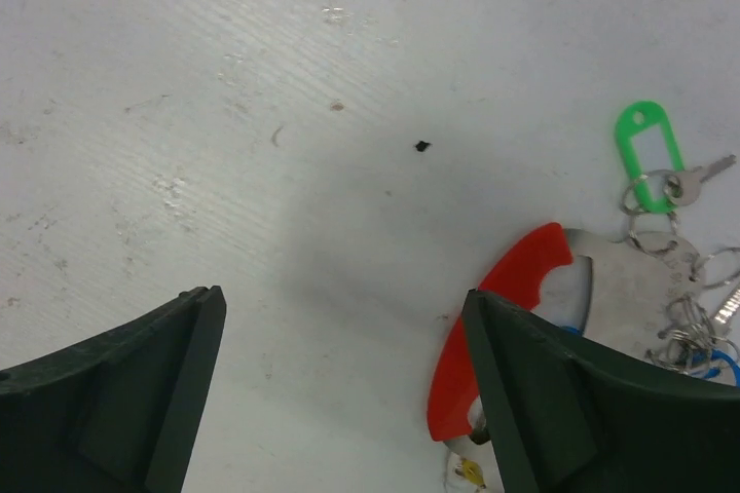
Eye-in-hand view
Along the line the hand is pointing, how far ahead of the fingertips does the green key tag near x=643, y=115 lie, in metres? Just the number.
0.078
